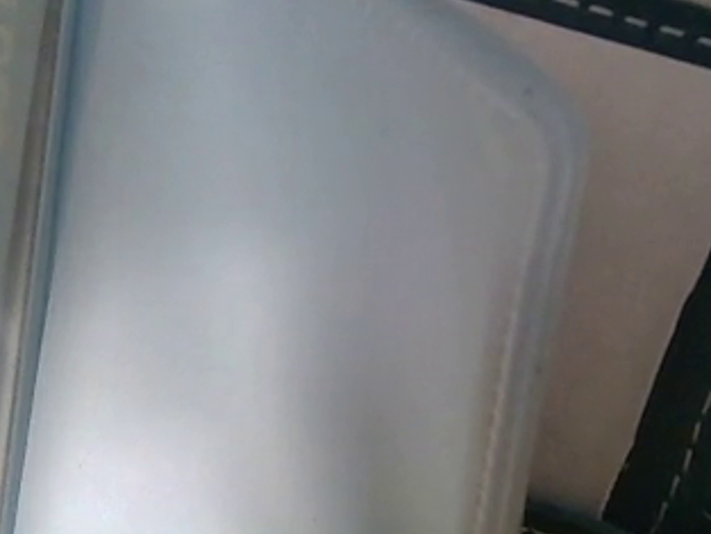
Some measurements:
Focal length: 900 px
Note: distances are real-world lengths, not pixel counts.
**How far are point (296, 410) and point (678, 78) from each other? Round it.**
2 in.

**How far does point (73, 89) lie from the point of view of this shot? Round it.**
4 in.

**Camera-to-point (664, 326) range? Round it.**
3 in.

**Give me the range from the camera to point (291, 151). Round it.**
4 in.

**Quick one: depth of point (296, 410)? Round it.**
4 in.

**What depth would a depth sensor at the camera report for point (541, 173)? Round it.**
3 in.

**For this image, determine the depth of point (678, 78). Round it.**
3 in.

